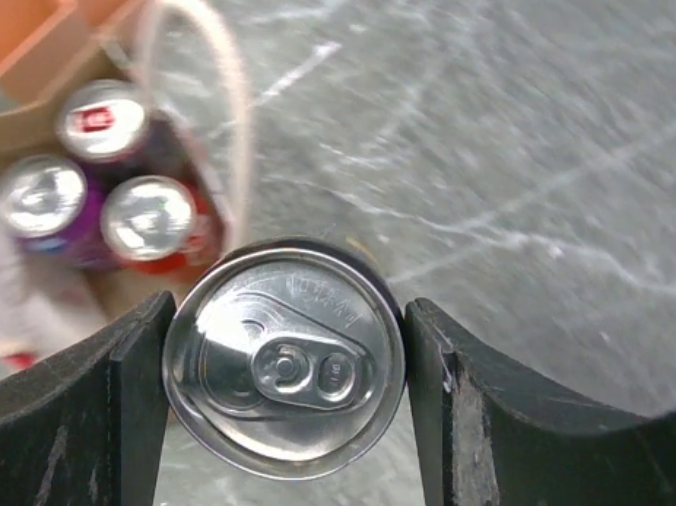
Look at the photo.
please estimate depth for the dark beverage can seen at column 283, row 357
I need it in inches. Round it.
5 inches
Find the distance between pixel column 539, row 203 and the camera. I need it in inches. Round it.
19 inches
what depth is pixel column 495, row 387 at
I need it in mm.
88 millimetres
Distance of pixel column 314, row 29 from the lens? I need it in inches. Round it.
20 inches
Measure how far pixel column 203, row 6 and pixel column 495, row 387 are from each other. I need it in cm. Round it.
21 centimetres
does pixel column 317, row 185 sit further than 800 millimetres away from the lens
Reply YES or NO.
NO
